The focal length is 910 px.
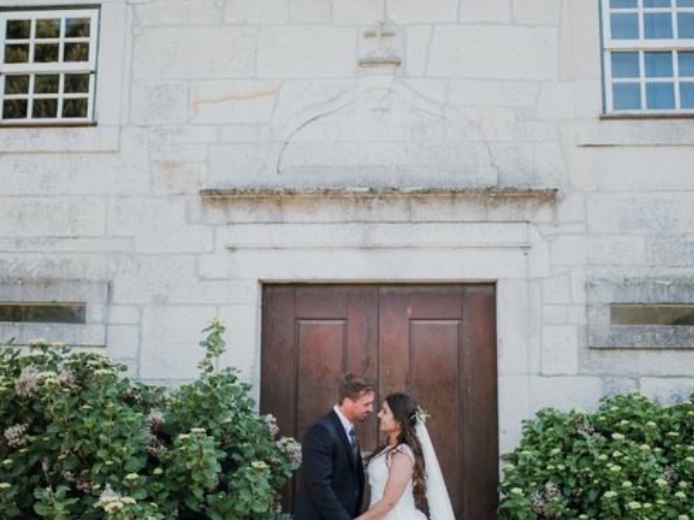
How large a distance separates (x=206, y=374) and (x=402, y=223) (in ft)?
6.13

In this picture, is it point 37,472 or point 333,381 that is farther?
point 333,381

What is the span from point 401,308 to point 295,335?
0.82m

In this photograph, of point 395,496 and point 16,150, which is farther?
point 16,150

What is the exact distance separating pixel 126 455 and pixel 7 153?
3140 mm

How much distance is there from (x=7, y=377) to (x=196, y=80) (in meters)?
2.77

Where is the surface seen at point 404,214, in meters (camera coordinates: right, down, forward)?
(0.43, -0.34, 6.77)

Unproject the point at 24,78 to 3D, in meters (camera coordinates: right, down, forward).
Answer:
(-2.60, -1.46, 7.40)

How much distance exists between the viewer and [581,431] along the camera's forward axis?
6.01 meters

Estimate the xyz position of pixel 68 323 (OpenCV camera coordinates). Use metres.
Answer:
(-2.11, 0.48, 6.90)

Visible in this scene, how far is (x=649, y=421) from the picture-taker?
5895mm

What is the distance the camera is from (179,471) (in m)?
5.31

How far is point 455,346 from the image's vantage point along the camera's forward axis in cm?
673

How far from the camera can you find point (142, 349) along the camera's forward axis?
22.4 ft

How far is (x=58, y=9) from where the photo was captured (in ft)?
24.3

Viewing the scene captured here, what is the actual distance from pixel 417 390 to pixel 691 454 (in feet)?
6.40

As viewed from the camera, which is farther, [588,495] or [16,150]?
[16,150]

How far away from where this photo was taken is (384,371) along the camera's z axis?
6706mm

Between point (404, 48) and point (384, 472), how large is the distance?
129 inches

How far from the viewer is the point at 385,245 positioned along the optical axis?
6.76m

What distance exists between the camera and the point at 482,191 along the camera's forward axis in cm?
668
